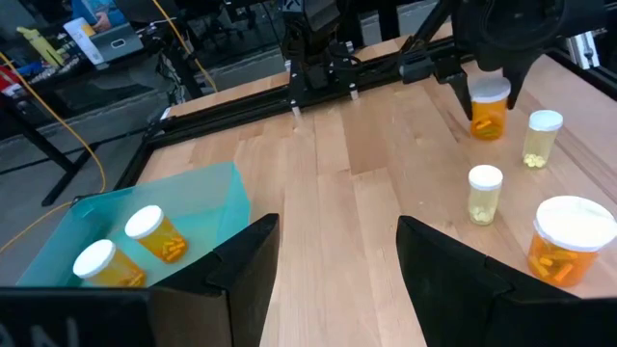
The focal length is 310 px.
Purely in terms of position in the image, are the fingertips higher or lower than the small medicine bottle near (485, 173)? lower
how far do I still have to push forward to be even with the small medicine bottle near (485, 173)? approx. 16.8 cm
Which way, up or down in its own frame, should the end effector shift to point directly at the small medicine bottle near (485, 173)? down
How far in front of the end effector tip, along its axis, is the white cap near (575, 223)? approx. 10.1 cm
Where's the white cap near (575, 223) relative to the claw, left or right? right
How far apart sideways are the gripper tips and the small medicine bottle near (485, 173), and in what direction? 14.6 cm to the right
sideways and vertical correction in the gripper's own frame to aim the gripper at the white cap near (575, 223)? 17.8 cm to the right; 5.1 cm down
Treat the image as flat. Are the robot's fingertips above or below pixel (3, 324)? above
